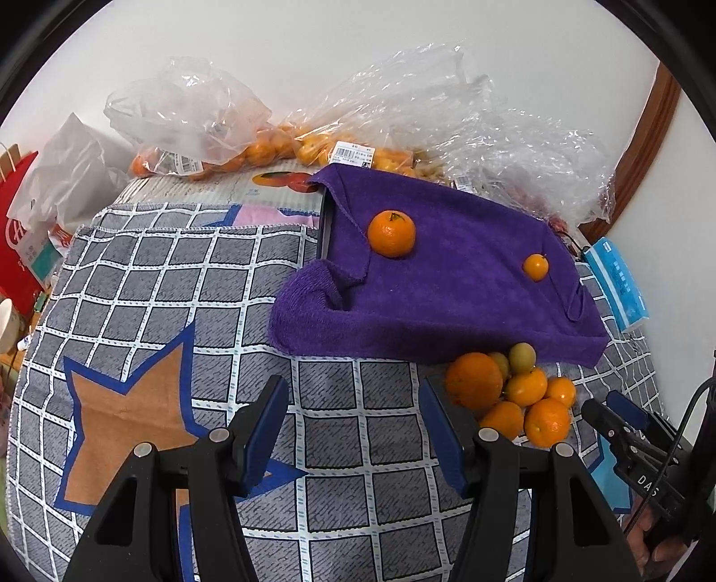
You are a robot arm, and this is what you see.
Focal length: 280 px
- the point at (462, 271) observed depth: 10.2 inches.
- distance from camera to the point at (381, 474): 5.7 inches.
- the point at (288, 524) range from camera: 4.5 inches.
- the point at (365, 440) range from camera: 6.1 inches.
